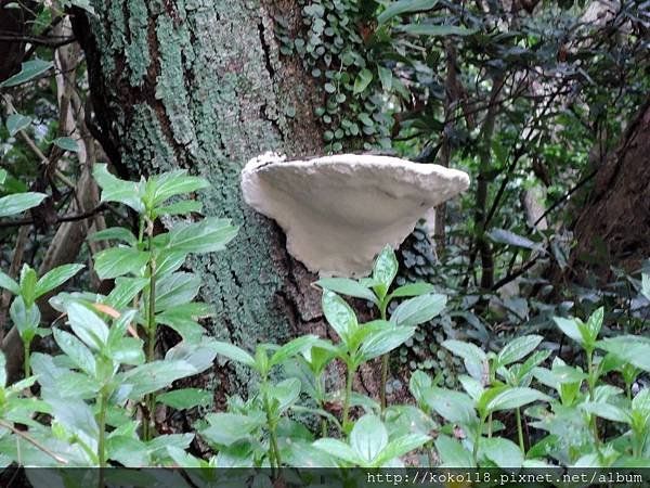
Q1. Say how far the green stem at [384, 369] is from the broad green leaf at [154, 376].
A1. About 0.27 m.

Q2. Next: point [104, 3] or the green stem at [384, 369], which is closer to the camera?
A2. The green stem at [384, 369], by the look of it.

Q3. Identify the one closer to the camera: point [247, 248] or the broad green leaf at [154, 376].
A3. Going with the broad green leaf at [154, 376].

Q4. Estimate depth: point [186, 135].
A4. It's roughly 1.79 m from the lens.

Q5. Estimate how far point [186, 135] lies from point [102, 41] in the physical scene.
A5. roughly 0.21 m

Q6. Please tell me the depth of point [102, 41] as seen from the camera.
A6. It's about 1.83 m away.

